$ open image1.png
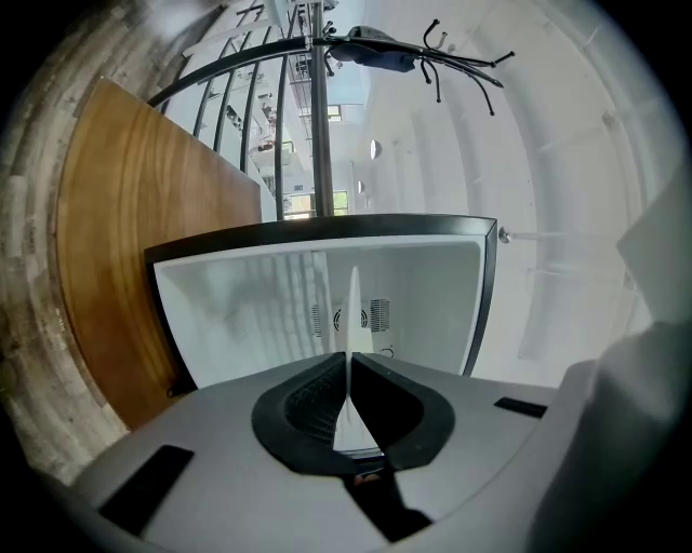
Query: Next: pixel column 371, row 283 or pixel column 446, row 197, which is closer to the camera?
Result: pixel column 371, row 283
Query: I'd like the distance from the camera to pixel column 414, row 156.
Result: about 4.15 metres
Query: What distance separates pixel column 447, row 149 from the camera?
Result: about 3.07 metres
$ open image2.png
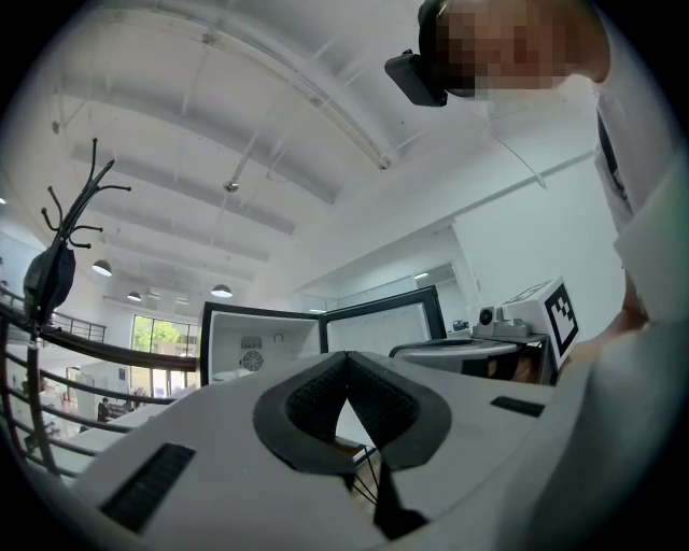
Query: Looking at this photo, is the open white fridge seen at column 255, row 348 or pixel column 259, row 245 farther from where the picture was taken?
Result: pixel column 259, row 245
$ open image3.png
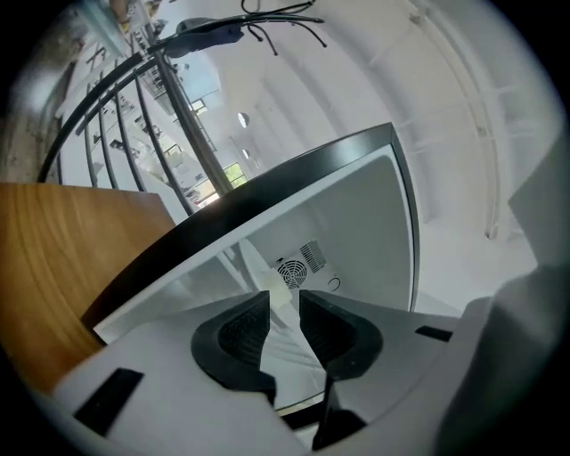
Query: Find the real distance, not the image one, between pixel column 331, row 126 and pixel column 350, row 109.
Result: about 0.76 metres
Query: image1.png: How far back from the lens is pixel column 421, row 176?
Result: about 4.19 metres
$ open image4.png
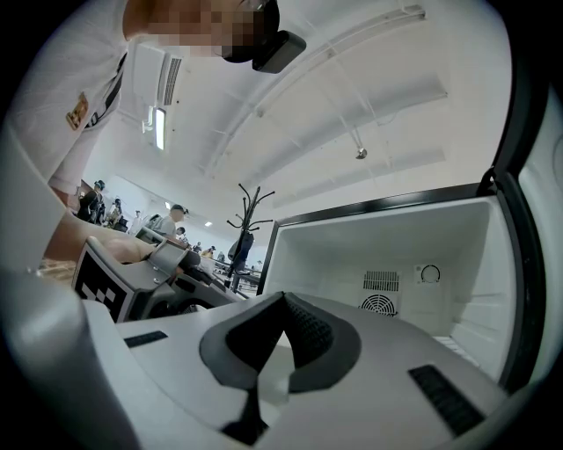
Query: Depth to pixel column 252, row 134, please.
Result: about 2.85 metres
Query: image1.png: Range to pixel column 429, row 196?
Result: about 4.07 metres
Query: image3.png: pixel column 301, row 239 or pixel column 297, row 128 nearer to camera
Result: pixel column 301, row 239
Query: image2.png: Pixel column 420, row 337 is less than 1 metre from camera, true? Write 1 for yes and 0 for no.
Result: 1
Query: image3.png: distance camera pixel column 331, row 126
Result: about 3.04 metres
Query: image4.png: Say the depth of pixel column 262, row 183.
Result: about 4.59 metres
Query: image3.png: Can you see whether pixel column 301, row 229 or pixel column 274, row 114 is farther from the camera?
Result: pixel column 274, row 114
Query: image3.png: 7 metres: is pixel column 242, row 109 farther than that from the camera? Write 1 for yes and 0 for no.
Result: 0
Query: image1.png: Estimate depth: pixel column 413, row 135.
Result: about 3.89 metres
